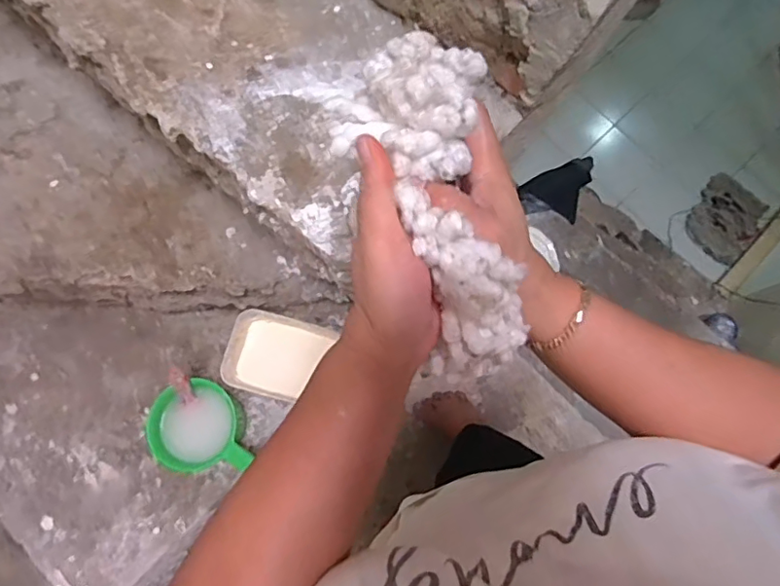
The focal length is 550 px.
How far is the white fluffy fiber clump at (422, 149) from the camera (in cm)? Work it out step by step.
Edge pixels: (397, 37), (457, 384)
Physical size ≈ 18.9 cm
Size in the image = √((457 - 397)² + (384 - 37)²) = 352 px
Depth = focal length × physical size / size in the image = 550 × 18.9 / 352 = 29.5 cm
